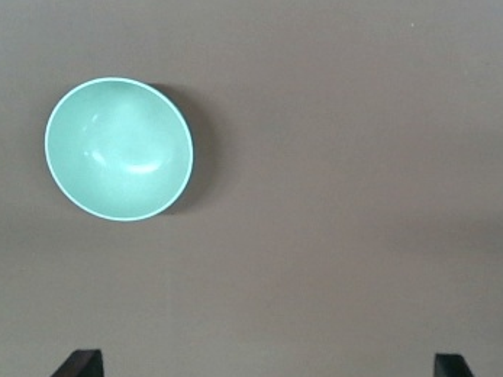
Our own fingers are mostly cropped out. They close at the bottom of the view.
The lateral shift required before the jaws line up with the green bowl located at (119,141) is 156mm left.
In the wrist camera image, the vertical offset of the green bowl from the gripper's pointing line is 39mm up.
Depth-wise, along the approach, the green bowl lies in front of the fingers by 341mm.
